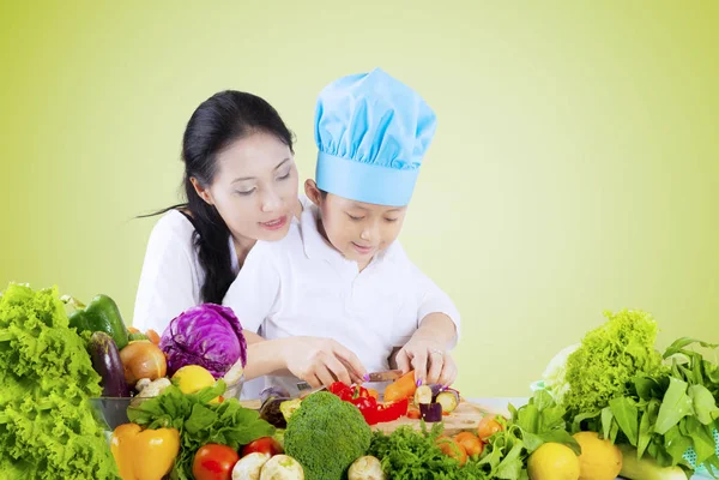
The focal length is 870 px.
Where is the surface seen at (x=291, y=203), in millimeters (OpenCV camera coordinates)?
(-206, -111, 2646)

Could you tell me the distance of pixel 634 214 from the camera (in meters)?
4.53

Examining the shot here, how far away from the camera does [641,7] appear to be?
4.37 m

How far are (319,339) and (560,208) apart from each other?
8.10 feet

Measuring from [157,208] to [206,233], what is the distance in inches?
46.3

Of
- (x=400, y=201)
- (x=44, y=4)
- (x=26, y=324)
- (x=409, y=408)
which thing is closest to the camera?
(x=26, y=324)

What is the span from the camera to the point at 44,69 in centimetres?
373

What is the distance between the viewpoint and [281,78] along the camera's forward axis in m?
3.91

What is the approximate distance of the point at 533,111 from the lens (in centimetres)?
438

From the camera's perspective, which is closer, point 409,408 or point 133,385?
point 133,385

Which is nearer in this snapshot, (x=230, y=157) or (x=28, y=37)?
(x=230, y=157)

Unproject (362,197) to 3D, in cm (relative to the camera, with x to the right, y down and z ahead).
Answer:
(1, -12, 243)

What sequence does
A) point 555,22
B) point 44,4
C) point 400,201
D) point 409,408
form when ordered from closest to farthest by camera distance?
point 409,408
point 400,201
point 44,4
point 555,22

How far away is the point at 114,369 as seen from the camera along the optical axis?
1521 mm

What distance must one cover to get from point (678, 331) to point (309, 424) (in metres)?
3.49

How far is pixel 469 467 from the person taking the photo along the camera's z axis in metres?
1.55

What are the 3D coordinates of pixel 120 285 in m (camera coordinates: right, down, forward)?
(-1.07, 0.20, 3.91)

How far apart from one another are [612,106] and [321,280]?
7.85ft

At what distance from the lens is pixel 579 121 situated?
4426 millimetres

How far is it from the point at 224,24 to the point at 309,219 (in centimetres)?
149

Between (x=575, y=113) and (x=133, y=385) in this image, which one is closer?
(x=133, y=385)

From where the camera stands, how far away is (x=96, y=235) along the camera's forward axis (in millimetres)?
3861

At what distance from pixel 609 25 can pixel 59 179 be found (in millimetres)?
2756
